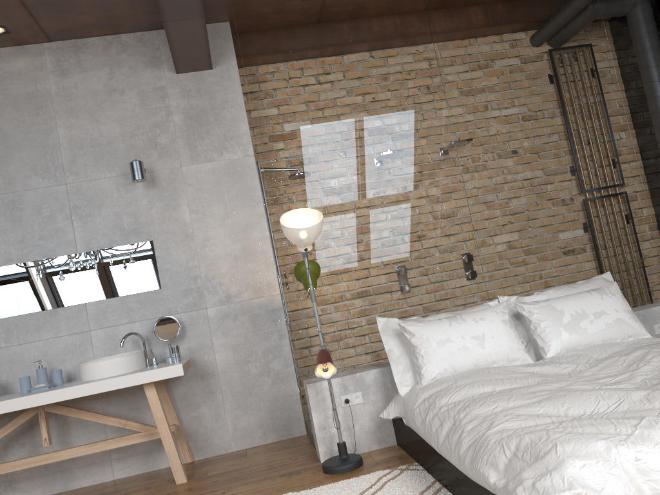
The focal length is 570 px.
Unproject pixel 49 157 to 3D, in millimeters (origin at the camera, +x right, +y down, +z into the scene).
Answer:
(-2138, -685, 4353)

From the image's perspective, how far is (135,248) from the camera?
14.3 feet

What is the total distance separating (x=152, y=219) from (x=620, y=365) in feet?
10.9

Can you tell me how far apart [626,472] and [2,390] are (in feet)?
13.3

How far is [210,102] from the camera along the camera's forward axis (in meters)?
4.58

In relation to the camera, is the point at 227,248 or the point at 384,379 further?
the point at 227,248

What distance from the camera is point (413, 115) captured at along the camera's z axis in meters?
4.15

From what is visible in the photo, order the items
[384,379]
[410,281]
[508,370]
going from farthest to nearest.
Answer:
[410,281], [384,379], [508,370]

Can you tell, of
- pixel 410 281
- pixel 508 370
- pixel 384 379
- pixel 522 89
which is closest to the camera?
pixel 508 370

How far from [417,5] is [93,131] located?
264cm

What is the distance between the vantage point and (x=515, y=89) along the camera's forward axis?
4.29 metres

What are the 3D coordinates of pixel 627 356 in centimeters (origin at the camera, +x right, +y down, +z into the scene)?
(156, 57, 300)

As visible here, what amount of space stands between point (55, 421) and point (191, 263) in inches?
58.9

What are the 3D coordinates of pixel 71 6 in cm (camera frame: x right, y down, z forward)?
(-183, -170, 403)

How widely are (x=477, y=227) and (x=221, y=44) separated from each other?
2.51 m

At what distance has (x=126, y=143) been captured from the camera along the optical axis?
4.45m

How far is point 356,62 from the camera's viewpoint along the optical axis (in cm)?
412

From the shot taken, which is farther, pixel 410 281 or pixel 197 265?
pixel 197 265

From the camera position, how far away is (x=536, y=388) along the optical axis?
2.72 meters

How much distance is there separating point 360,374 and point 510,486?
1.84 metres

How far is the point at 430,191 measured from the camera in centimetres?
411

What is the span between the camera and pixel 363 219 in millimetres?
4011
